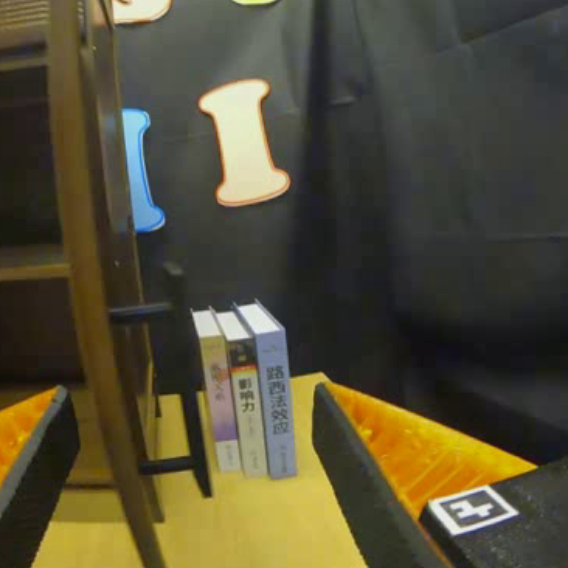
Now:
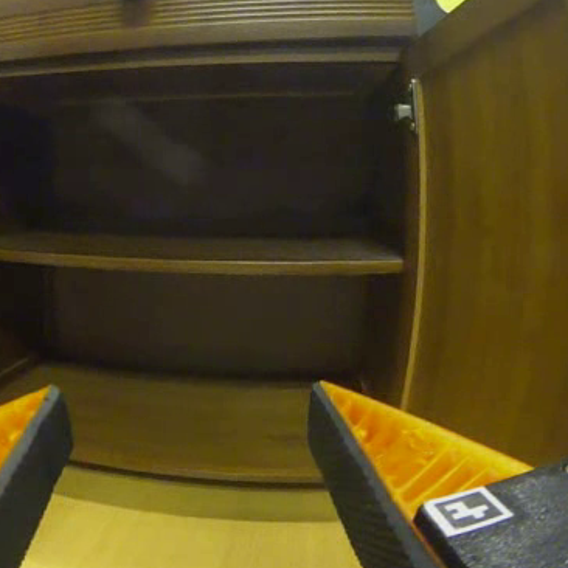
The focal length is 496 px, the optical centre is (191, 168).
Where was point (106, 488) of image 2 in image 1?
out of view
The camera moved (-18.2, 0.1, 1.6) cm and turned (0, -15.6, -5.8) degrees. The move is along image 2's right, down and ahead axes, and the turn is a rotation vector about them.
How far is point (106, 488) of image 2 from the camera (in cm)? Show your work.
Match in image 1: out of view, so can't triangulate
Estimated depth: about 54.1 cm
